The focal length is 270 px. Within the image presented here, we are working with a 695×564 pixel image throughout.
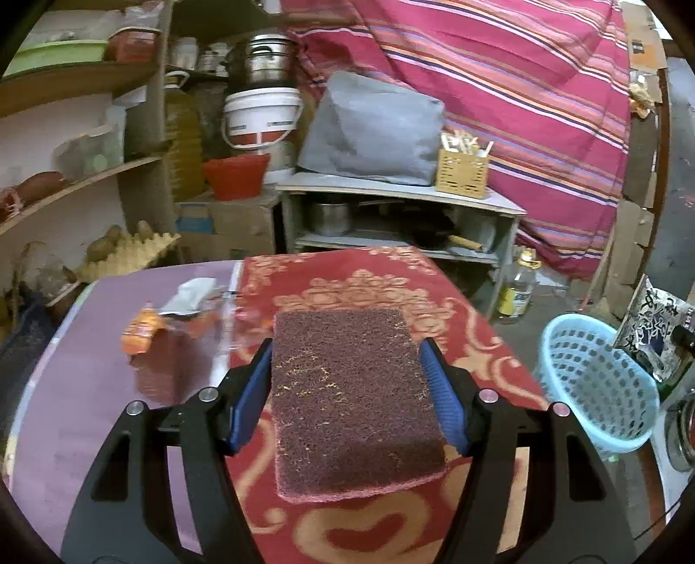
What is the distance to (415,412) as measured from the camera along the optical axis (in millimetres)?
88

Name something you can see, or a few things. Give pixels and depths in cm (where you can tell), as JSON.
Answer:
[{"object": "red cloth", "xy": [369, 277], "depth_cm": 42.5}, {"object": "table", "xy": [65, 411]}]

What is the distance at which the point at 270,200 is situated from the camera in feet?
2.379

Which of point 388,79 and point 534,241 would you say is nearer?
point 388,79

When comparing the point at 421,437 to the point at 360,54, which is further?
the point at 360,54

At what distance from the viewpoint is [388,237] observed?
0.918m

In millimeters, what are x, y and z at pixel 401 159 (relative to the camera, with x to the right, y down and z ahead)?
(163, -359, 755)

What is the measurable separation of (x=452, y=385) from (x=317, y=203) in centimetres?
85.2

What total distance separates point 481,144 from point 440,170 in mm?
391

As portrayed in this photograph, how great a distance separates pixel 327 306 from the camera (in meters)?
0.361

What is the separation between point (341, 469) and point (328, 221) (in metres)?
0.861

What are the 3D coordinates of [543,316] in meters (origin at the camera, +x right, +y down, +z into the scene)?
(1.006, 0.207, 1.104)

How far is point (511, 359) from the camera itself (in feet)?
0.872

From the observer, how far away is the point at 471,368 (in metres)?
0.264

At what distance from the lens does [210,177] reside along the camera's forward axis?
707 millimetres

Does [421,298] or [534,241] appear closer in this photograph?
[421,298]

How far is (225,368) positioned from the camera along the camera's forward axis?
259mm

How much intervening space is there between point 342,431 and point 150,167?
890 millimetres
